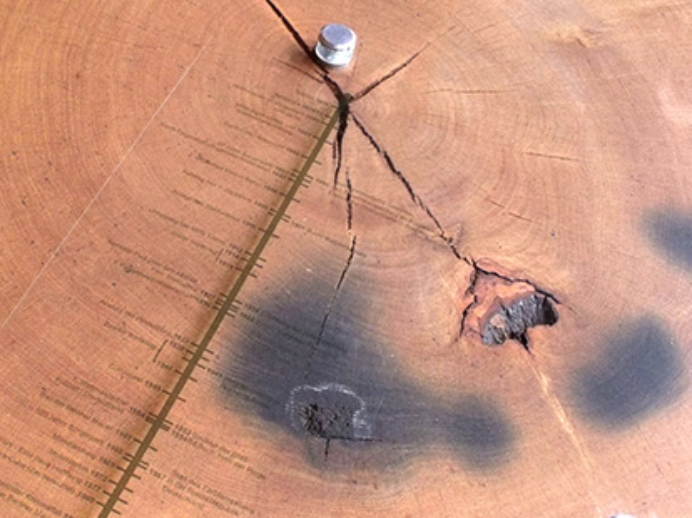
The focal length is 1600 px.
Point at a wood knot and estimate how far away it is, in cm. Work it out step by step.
Position in the image: (505, 308)
Edge pixels: (465, 308), (557, 311)
Span in the image = sqrt((557 - 465)^2 + (311 - 308)^2) = 92 px
Physical span: about 7.4 cm
Distance from the camera = focal length * physical span / span in the image = 1600 * 7.4 / 92 = 128.7 cm
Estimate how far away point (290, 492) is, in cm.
119.0
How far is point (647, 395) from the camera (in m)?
1.257
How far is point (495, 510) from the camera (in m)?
1.197
